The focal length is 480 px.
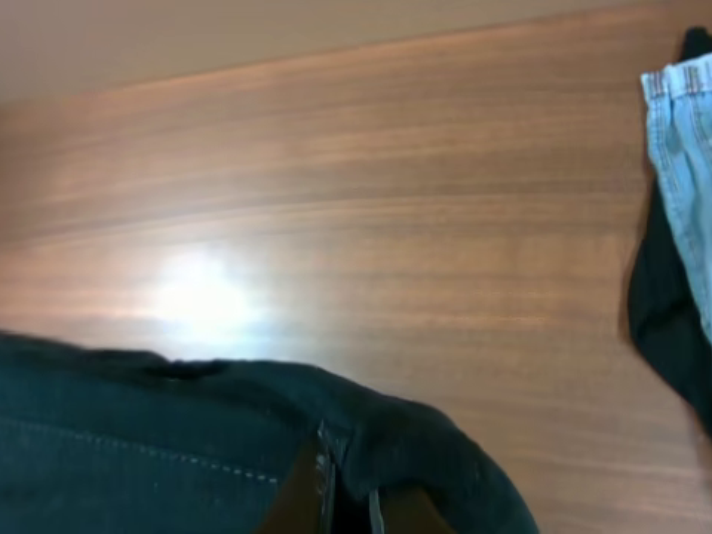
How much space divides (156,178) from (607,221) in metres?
0.581

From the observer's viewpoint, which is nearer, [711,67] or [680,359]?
[680,359]

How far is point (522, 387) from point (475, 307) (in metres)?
0.091

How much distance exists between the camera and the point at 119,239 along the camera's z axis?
0.669m

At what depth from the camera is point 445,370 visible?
1.606 ft

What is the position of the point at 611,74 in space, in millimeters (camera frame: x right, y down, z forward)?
(289, -217, 536)

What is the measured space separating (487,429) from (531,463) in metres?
0.048

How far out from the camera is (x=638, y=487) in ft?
1.354

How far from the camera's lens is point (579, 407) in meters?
0.445

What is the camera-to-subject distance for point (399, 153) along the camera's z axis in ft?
1.911

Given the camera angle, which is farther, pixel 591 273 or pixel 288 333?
pixel 288 333

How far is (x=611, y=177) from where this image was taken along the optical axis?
0.501 m

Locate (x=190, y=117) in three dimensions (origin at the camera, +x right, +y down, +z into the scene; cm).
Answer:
(-24.1, -21.8, 70.2)

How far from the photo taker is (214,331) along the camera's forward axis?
58.0 cm

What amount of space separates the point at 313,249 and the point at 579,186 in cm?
30.3

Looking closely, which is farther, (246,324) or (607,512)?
(246,324)

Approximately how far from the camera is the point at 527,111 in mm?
551
